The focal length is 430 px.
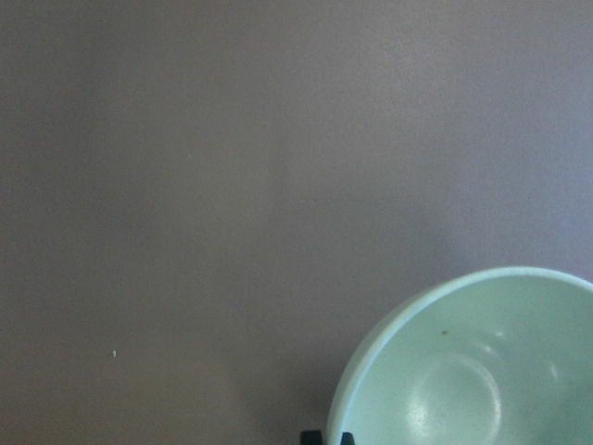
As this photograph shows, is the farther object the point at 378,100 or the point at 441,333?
the point at 378,100

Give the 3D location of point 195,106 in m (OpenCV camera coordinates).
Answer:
(-0.052, -0.062, 0.224)

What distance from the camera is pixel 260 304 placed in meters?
0.22

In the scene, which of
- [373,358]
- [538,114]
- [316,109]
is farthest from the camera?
[538,114]

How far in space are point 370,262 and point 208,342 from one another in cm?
9.2

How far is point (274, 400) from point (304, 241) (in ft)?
0.26

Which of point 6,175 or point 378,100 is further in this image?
point 378,100

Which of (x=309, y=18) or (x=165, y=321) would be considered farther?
(x=309, y=18)

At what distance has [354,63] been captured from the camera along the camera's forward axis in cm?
24.1

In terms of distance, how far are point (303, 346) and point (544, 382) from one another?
0.11 metres

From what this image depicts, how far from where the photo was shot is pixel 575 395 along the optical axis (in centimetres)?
18.7

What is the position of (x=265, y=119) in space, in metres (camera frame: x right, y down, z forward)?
(-0.017, -0.056, 0.229)

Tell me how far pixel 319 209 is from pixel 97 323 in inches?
4.77

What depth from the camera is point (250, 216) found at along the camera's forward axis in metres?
0.22

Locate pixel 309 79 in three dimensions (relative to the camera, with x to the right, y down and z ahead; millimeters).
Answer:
(7, -80, 236)

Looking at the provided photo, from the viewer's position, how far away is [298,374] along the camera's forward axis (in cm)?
21.4

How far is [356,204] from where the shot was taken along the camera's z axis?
0.23 m

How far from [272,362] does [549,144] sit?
8.00 inches

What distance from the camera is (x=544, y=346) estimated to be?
0.622ft

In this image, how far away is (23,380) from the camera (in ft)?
0.64

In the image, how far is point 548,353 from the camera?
19.0 centimetres

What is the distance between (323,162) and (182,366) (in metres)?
0.12

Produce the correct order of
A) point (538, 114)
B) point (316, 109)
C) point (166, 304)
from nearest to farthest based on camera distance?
point (166, 304) → point (316, 109) → point (538, 114)
